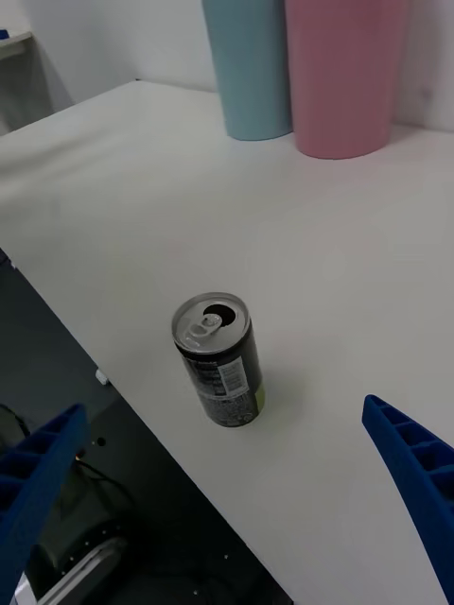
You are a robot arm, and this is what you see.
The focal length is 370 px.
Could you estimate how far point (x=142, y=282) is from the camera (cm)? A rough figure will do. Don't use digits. Forty-four centimetres.
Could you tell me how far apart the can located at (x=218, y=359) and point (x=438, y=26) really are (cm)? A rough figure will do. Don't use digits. Fifty-eight centimetres.
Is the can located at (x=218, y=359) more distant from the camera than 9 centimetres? Yes.
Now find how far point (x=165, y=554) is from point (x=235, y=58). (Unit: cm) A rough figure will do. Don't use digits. Ninety-two centimetres.
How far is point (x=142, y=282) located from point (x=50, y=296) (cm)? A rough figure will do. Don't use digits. Twelve centimetres.
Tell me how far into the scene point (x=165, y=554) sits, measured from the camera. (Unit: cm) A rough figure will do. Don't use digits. Seventy-four centimetres.
